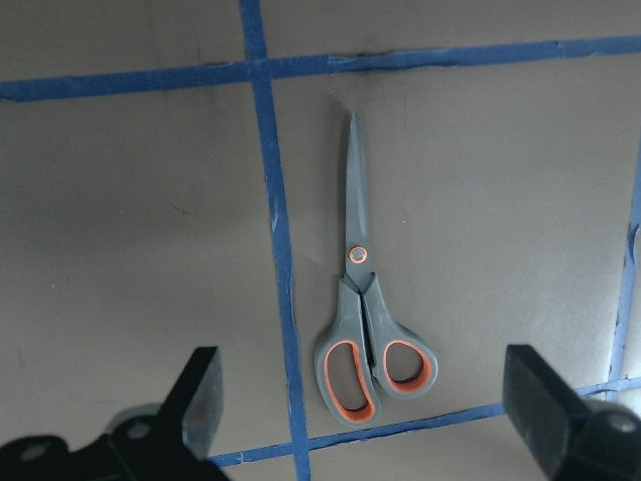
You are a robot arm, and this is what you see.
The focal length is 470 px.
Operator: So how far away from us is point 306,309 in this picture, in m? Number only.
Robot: 0.287
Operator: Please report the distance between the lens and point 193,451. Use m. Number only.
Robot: 0.105
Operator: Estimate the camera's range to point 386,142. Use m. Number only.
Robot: 0.263
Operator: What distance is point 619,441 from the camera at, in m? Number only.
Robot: 0.092
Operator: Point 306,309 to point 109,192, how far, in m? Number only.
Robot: 0.128
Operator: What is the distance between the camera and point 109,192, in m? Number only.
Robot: 0.250
